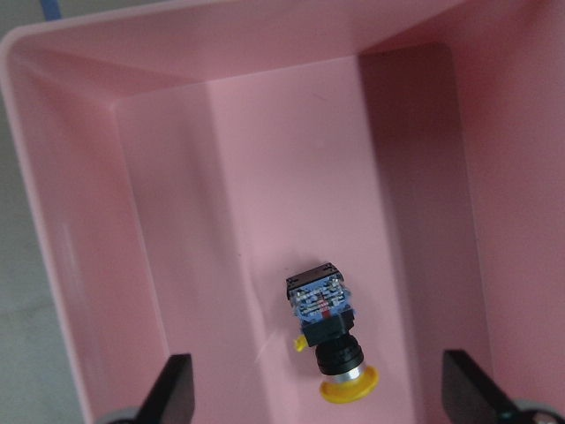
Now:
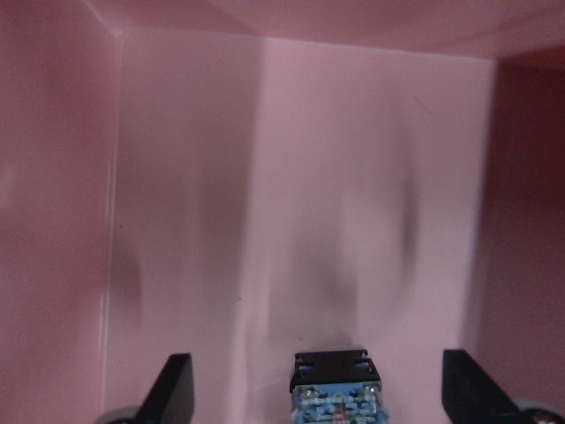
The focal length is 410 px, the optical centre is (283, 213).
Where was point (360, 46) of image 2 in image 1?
[268, 70]
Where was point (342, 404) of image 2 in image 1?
[321, 293]
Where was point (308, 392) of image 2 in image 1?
[298, 293]
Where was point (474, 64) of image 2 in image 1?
[343, 62]
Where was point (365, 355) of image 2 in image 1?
[330, 265]
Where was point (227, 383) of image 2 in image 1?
[248, 312]
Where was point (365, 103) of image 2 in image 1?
[282, 105]
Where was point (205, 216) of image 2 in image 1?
[201, 208]
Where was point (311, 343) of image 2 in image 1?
[294, 269]
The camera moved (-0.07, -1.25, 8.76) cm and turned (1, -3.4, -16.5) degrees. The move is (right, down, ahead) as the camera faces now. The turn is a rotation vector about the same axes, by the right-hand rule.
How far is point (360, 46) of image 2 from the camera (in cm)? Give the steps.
Match in image 1: (268, 70)
Lens distortion: small
Corrected for the turn = (268, 70) rotated by (-1, 3.4, 16.5) degrees = (332, 83)
Parallax in y = 83 - 46 = 37 px
Pixels from centre = 83 - 213 = -130 px
Depth = (focal length * move down - pixels from centre * move ahead) / parallax = (410 * (-1.25) - (-130) * 8.76) / 37 = (-512.5 - (-1138.8)) / 37 = 626.3 / 37 = 16.9 cm
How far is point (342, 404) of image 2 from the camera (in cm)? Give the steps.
Match in image 1: (321, 293)
Lens distortion: small
Corrected for the turn = (321, 293) rotated by (-1, 3.4, 16.5) degrees = (320, 312)
Parallax in y = 312 - 404 = -92 px
Pixels from centre = 312 - 213 = 99 px
Depth = (focal length * move down - pixels from centre * move ahead) / parallax = (410 * (-1.25) - 99 * 8.76) / (-92) = (-512.5 - 867.24) / (-92) = -1379.74 / (-92) = 15.0 cm
